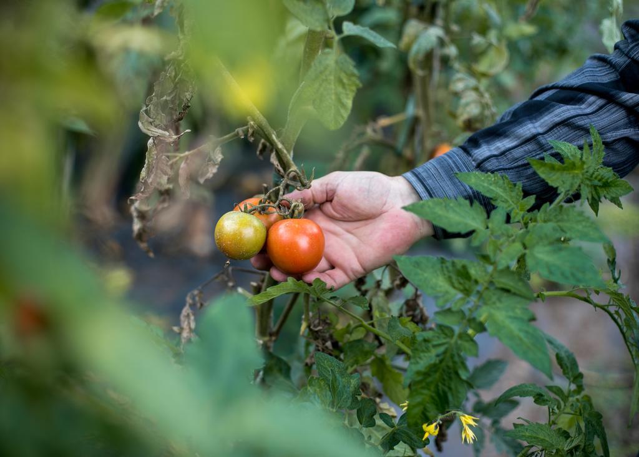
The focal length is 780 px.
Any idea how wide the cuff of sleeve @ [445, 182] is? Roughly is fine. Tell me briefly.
About 10 cm, judging by the image.

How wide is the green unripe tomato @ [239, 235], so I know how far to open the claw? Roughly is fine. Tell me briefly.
Probably around 5 cm.

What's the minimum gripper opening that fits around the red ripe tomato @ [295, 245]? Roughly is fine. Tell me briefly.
Just about 6 cm.

